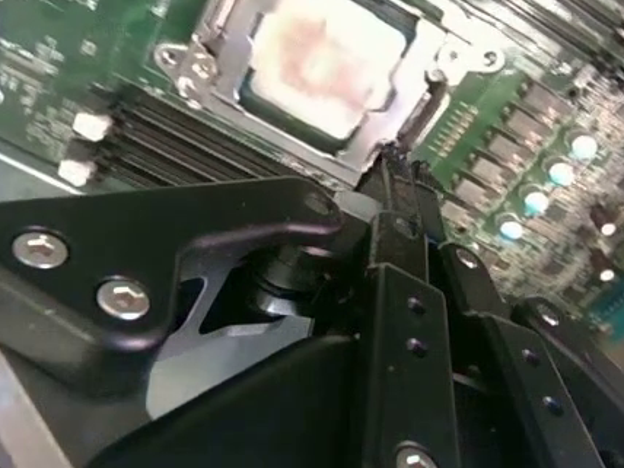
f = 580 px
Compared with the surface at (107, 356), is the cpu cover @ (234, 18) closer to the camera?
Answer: no
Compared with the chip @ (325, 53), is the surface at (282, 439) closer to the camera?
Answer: yes
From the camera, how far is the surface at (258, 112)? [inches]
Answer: 8.1
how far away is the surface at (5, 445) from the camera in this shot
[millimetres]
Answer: 73
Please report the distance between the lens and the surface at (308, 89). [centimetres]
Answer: 19.3
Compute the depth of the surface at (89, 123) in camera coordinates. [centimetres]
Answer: 20.0
